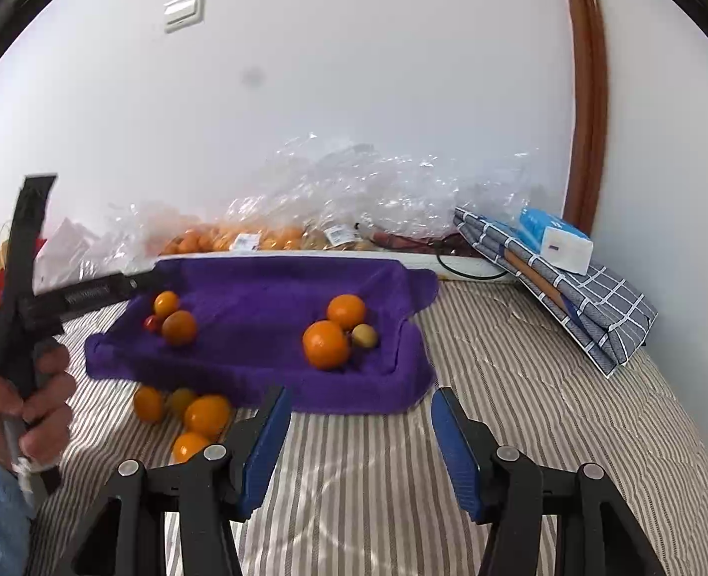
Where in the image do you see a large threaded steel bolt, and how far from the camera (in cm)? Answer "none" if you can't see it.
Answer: none
At which pixel can you see a small yellow-green fruit, and how far away, in cm? Answer "none" if you can't see it.
Answer: (365, 336), 28.2 centimeters
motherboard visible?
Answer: No
Is there a striped bed in view?
Answer: Yes
